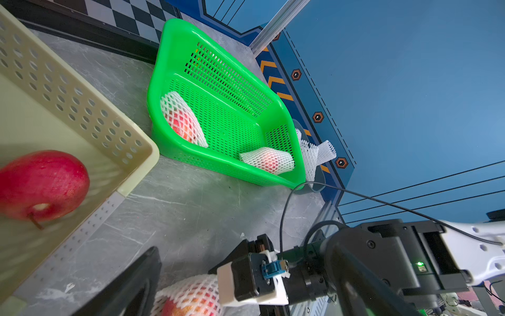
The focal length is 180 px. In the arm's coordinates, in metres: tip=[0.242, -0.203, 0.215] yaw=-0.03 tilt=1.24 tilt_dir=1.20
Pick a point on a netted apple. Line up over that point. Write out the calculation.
Netted apple: pixel (191, 298)
Spot straight below the gripper: (131, 276)
Offset right in the image ≈ 0.050 m
Offset up in the image ≈ -0.020 m
Image right, in the arm's axes = (cos(yaw), sin(yaw)) = (cos(-0.03), sin(-0.03)) = (1.000, -0.030)
Image up, in the arm's axes = (-sin(yaw), cos(yaw)) = (0.030, 1.000)
Move = offset right · image right + offset up · image up = 0.050 · (1.000, -0.030) + (-0.020) · (0.030, 1.000) = (0.049, -0.022) m
Target = tip + move = (0.242, -0.203) + (0.049, -0.022) = (0.291, -0.225) m
Distance to move = √(0.049² + (-0.022)²) = 0.054 m
Lined up to begin with (within 0.02 m)? 0.054 ≥ 0.02, so no
